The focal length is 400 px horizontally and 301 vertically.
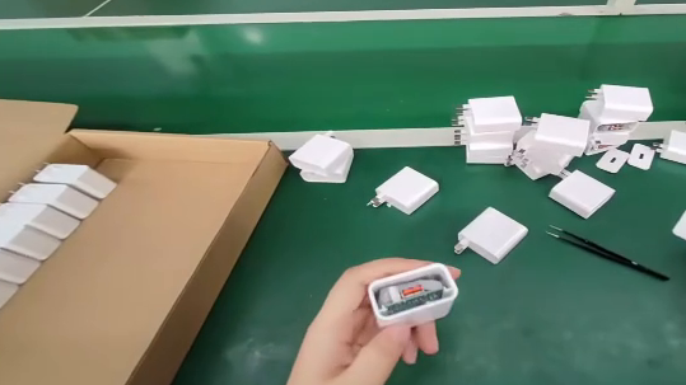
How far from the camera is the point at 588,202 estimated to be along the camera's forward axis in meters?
0.410

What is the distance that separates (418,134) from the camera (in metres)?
0.525

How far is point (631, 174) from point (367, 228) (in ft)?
1.085

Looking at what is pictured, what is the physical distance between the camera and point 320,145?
491 mm

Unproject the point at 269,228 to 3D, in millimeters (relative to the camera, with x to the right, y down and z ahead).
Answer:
(-75, 47, 502)

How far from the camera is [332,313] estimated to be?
0.926ft

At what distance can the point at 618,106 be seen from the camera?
1.239 feet

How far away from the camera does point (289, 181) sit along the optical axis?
21.11 inches

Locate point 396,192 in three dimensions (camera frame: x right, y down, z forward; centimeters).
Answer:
(6.1, 0.1, 46.8)

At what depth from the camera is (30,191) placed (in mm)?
535

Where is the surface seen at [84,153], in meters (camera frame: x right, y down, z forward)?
(-0.307, -0.072, 0.588)

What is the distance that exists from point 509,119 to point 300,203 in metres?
0.272

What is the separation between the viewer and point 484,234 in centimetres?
41.1

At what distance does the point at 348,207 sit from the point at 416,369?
21.1 cm

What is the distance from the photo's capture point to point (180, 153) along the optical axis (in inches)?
21.29
